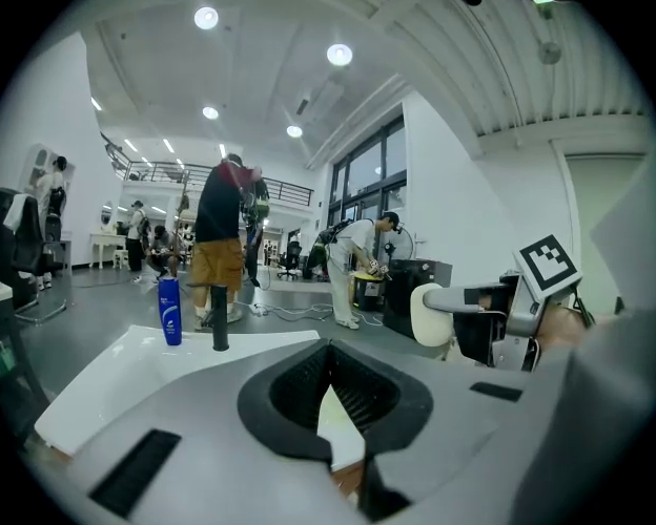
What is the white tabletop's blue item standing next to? The blue bottle is standing next to a dark upright cylinder.
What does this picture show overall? A fisheye view from a gripper shows a bright, high-ceilinged workspace where several people are busy with equipment, with a white table in the foreground.
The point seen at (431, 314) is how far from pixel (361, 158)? ~17.9 feet
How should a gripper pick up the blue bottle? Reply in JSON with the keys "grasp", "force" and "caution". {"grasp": "close the jaws around the middle of the body from the side", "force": "gentle but firm", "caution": "keep it upright and avoid knocking the dark cylinder beside it"}
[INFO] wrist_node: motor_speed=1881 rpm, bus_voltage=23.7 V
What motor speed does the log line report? The log line reports a motor speed of 1881 rpm.
